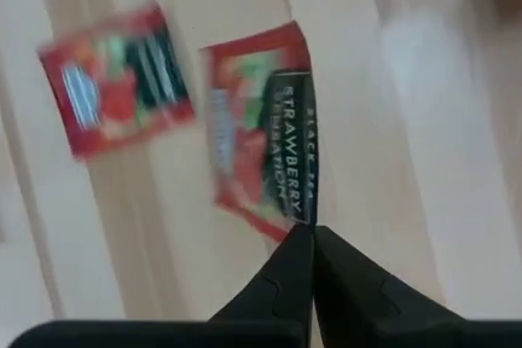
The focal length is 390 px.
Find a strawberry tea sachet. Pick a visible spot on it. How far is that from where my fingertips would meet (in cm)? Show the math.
Where the fingertips would meet: pixel (311, 238), depth ≈ 10.9 cm
Strawberry tea sachet: pixel (111, 68), depth ≈ 21.7 cm
Ahead = object depth - fingertip depth = 21.7 - 10.9 = 10.8 cm
Right of the fingertips ≈ -10.0 cm
Down from the fingertips ≈ -7.6 cm
Total distance = √(ahead² + right² + down²) = √(10.8² + (-10.0)² + (-7.6)²) = 16.6 cm
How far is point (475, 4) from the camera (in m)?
0.20
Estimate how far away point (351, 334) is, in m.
0.07
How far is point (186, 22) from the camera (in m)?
0.21
